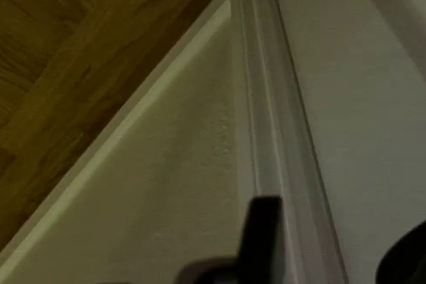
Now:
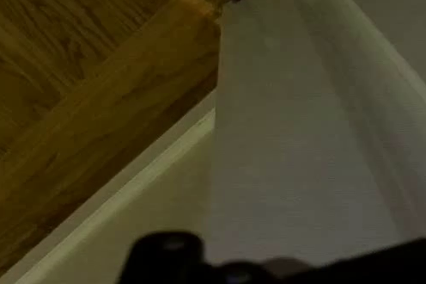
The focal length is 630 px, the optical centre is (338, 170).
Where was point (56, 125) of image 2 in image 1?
[86, 38]
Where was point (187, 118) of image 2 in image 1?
[202, 18]
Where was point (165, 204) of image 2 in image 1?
[190, 89]
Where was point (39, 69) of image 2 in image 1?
out of view
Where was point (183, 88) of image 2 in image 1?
out of view
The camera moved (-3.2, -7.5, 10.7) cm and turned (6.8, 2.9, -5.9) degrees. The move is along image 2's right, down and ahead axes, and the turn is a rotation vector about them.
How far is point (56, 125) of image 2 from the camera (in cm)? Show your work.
In image 1: (86, 38)
Lens distortion: small
Corrected for the turn = (86, 38) rotated by (-6.8, -2.9, 5.9) degrees = (65, 86)
Parallax in y = 86 - 125 = -39 px
Pixels from centre = 86 - 170 = -84 px
Depth = (focal length * move down - pixels from centre * move ahead) / parallax = (630 * (-7.5) - (-84) * 10.7) / (-39) = (-4725 - (-898.8)) / (-39) = -3826.2 / (-39) = 98.1 cm
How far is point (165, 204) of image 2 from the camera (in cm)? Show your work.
In image 1: (190, 89)
Lens distortion: small
Corrected for the turn = (190, 89) rotated by (-6.8, -2.9, 5.9) degrees = (163, 147)
Parallax in y = 147 - 204 = -57 px
Pixels from centre = 147 - 170 = -23 px
Depth = (focal length * move down - pixels from centre * move ahead) / parallax = (630 * (-7.5) - (-23) * 10.7) / (-57) = (-4725 - (-246.1)) / (-57) = -4478.9 / (-57) = 78.6 cm
